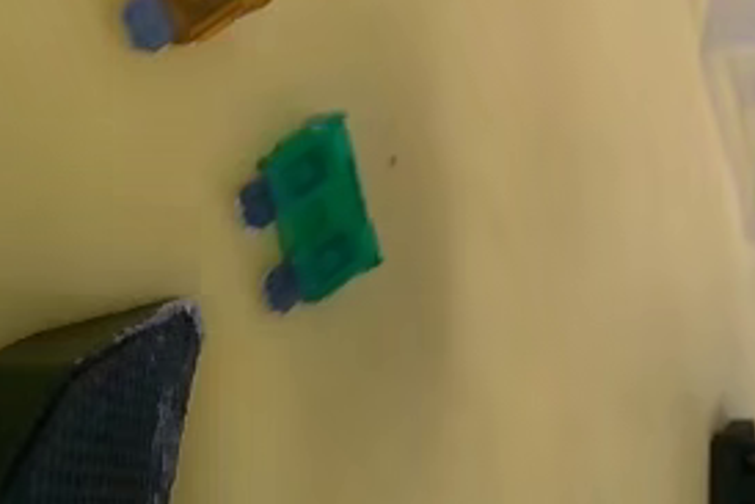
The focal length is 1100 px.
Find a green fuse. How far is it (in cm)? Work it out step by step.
Pixel: (304, 188)
Endpoints: (283, 138), (328, 294)
Span in pixels = sqrt((328 - 283)^2 + (294 - 138)^2) = 162 px
Physical span ≈ 1.8 cm
Distance = focal length * physical span / span in pixels = 1100 * 1.8 / 162 = 12.2 cm
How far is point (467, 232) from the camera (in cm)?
16.2
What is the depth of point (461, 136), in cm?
16.7
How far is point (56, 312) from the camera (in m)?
0.088
